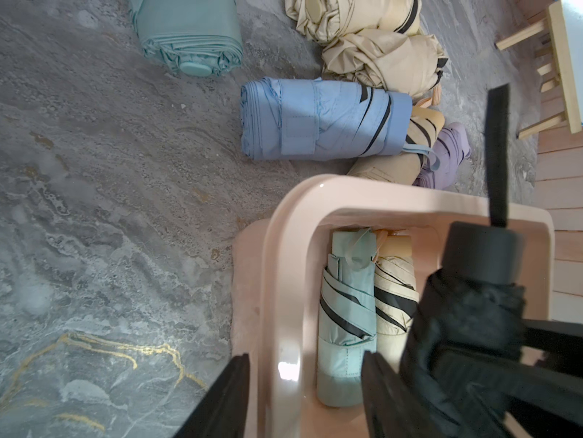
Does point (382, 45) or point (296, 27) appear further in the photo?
point (296, 27)

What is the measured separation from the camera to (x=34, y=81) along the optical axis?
162mm

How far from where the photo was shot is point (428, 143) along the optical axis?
0.264m

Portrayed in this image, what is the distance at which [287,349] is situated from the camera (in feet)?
0.283

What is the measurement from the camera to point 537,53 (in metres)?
0.539

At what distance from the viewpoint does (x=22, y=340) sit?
0.524 ft

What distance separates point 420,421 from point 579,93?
649mm

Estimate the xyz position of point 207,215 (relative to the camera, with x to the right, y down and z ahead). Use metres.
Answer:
(-0.069, -0.002, 0.209)

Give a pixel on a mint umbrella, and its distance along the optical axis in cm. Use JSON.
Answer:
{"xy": [345, 302], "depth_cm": 19.7}

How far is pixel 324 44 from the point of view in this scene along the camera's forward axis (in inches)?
9.73

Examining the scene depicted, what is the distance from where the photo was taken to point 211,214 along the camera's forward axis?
21.0cm

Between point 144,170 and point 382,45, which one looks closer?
point 144,170

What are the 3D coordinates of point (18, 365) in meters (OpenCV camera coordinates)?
(-0.167, 0.084, 0.159)

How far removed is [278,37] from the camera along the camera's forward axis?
0.237 meters

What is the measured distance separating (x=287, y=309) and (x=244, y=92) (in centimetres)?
16.4

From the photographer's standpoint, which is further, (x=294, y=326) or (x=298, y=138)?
(x=298, y=138)

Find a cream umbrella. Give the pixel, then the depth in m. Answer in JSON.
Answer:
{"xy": [394, 289], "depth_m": 0.209}

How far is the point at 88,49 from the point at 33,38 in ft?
0.084

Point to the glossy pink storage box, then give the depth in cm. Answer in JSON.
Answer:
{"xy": [293, 235], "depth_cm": 8.9}

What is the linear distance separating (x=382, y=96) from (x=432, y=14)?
0.860 ft
